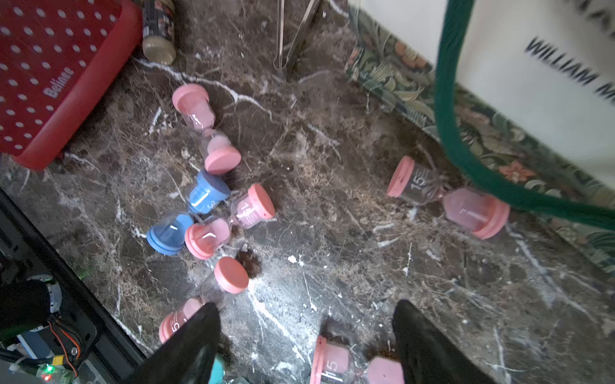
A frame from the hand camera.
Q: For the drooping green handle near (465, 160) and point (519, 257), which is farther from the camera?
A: point (519, 257)
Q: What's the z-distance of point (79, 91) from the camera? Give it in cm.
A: 29.6
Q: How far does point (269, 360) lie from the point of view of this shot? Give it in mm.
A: 257
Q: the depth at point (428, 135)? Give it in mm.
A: 249
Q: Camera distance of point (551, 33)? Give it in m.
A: 0.119
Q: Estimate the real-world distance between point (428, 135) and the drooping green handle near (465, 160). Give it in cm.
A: 9.9
